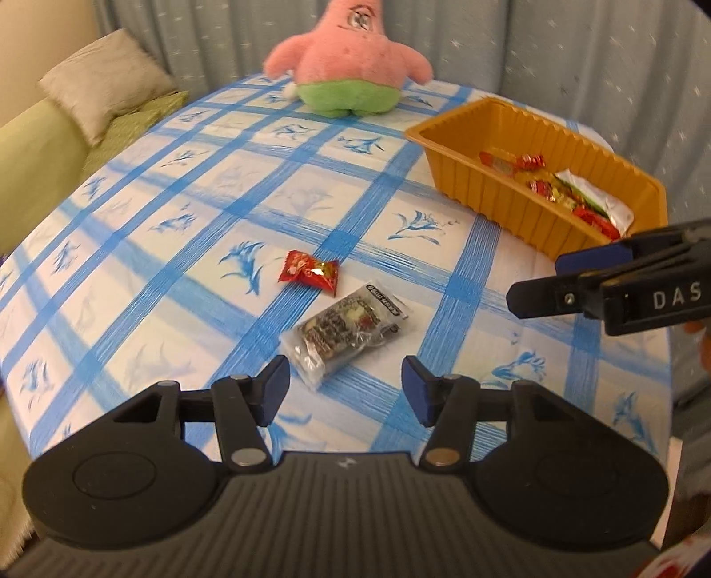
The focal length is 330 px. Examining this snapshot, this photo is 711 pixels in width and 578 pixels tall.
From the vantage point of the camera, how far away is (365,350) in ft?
0.75

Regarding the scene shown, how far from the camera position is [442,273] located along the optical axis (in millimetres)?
272

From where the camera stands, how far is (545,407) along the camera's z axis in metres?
0.07

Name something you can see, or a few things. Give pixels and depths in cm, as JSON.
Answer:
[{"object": "pink star plush", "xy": [351, 58], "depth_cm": 37.3}, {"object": "small red candy", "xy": [310, 271], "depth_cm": 25.5}, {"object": "orange tray", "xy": [493, 196], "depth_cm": 27.2}]

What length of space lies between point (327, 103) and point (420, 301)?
1.117ft

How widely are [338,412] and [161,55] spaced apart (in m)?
1.42

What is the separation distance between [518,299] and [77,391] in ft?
1.09

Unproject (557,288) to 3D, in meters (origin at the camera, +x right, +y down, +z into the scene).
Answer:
(0.099, 0.003, 0.133)

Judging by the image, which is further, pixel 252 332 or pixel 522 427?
pixel 252 332

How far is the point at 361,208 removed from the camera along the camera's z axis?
1.079ft

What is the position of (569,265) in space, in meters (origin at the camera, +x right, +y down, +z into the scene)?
(0.153, -0.011, 0.189)

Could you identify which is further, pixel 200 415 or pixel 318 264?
pixel 318 264

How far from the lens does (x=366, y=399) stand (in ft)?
0.68

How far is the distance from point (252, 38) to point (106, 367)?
975 mm

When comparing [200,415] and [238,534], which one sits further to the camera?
[200,415]

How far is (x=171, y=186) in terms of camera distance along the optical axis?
37.8 centimetres

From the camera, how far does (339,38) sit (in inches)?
14.44

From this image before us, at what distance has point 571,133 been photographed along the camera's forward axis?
31.9 cm
